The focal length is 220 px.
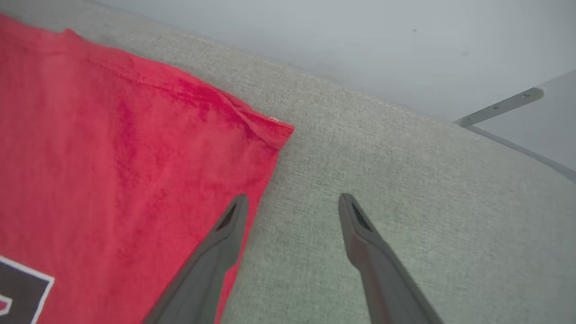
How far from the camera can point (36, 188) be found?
0.489 feet

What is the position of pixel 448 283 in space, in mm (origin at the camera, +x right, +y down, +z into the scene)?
(130, 98, 173)

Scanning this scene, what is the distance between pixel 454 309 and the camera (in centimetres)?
17.2

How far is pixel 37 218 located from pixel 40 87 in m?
0.102

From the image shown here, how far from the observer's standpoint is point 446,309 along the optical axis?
0.172m

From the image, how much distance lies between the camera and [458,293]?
173 millimetres

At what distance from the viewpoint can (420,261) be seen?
17.2cm

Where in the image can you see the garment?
(113, 157)

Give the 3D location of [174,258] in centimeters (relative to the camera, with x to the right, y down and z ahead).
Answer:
(-7.8, 6.7, 15.4)

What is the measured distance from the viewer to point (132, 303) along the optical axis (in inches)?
5.79

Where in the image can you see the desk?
(382, 157)

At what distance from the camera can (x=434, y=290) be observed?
17.3cm

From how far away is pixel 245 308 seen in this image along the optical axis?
151 mm
